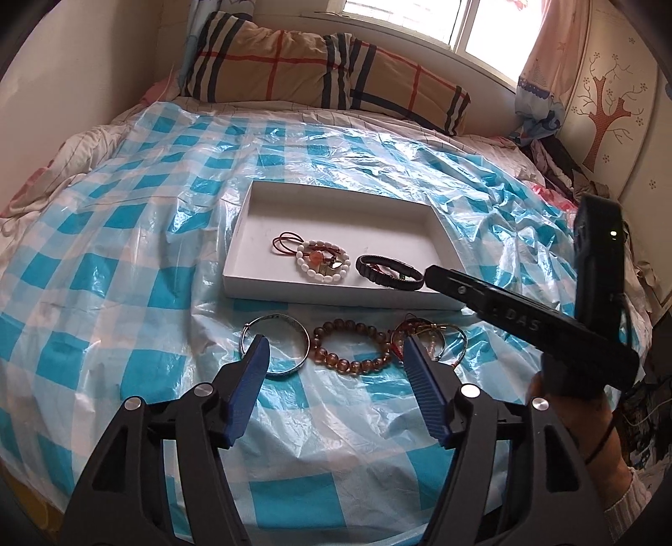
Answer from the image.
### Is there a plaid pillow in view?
yes

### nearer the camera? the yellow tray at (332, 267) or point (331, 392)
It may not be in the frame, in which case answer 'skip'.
skip

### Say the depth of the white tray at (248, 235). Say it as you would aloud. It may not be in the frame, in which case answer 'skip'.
thirty-two centimetres

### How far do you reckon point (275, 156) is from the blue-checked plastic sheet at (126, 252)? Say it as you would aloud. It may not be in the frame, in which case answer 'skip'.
thirty-seven centimetres

